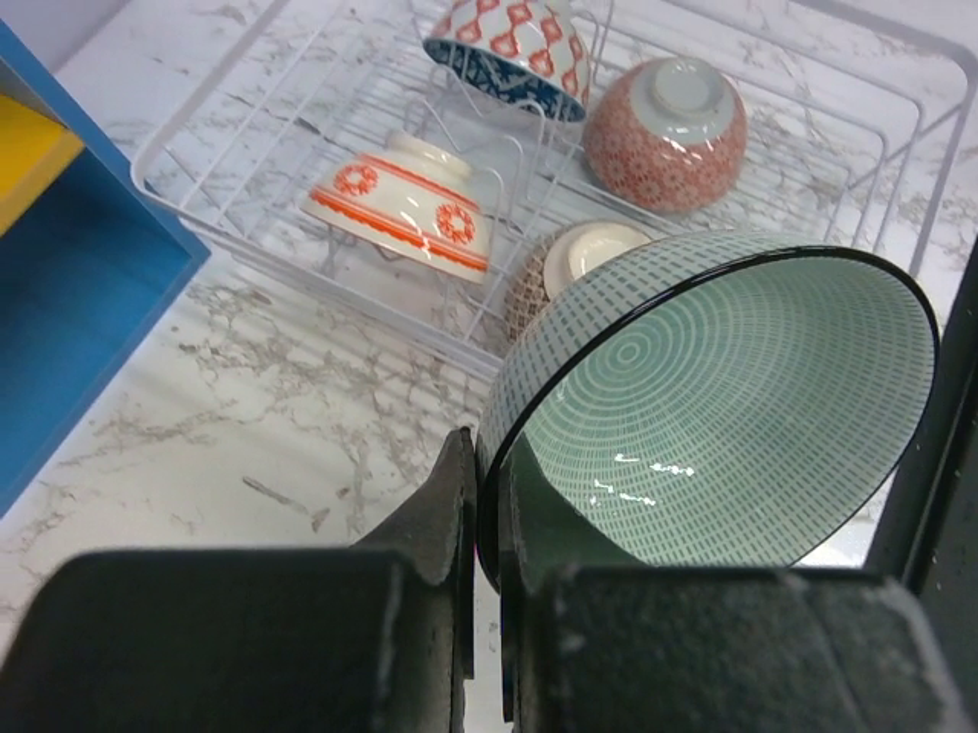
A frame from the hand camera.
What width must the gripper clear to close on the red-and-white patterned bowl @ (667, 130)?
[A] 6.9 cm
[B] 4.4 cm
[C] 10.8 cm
C
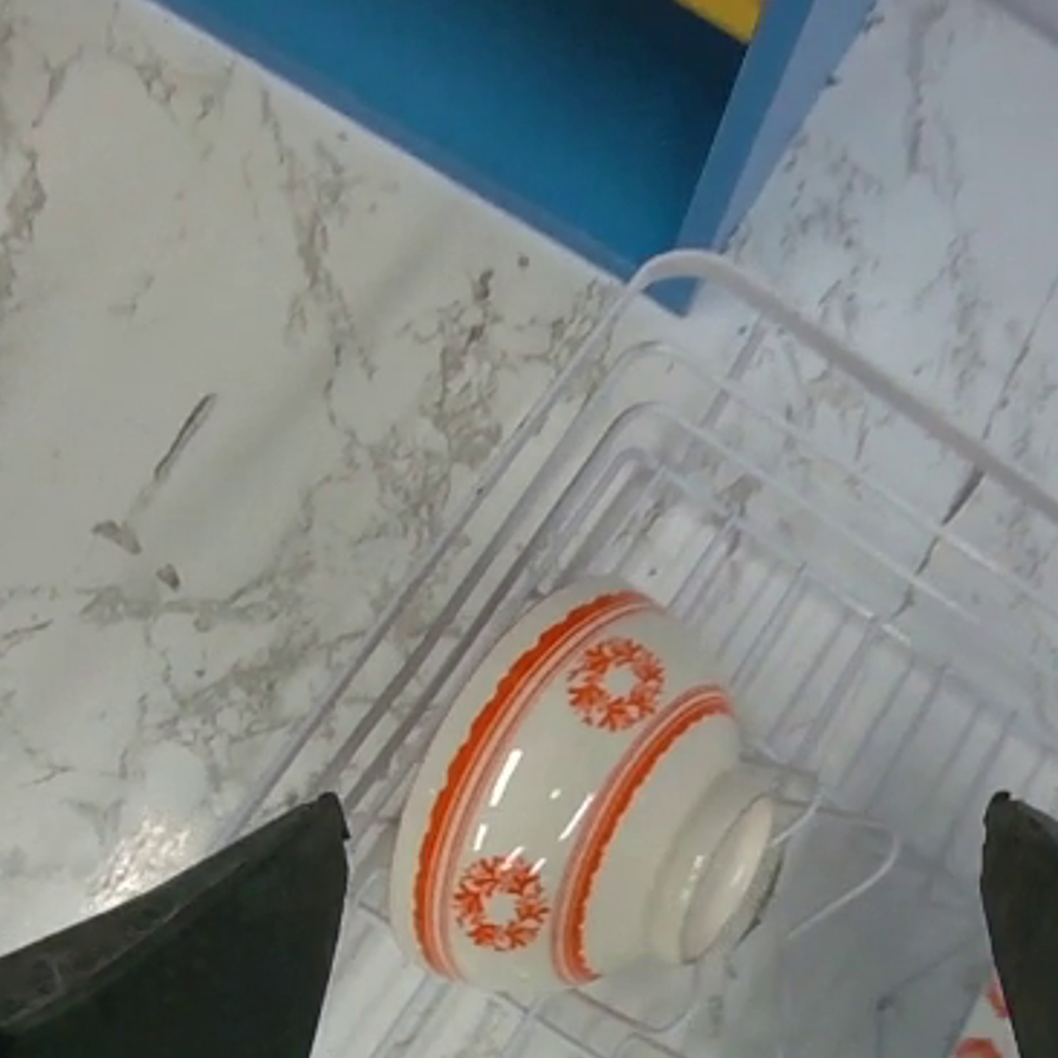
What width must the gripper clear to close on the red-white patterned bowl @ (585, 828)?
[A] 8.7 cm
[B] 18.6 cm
A
